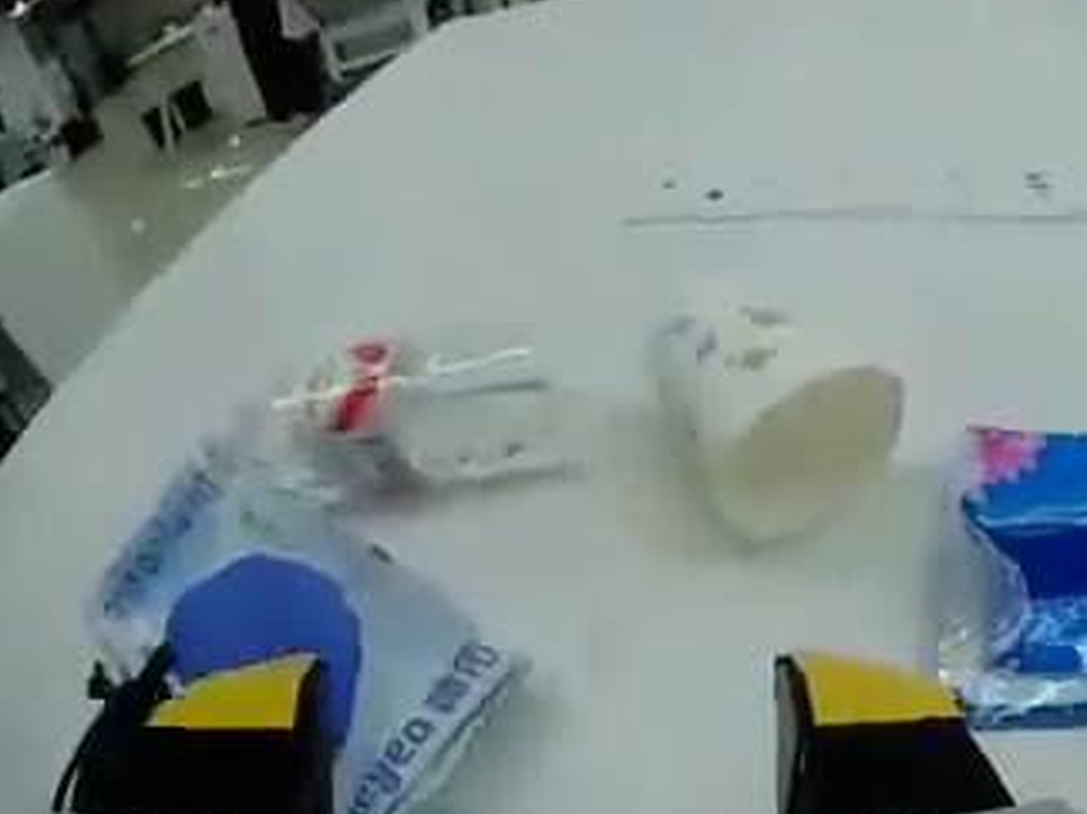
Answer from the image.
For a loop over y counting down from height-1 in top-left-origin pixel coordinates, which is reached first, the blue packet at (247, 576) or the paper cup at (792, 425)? The blue packet
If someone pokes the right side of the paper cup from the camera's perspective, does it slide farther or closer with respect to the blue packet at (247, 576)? Closer
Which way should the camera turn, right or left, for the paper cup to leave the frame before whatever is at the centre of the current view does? Left
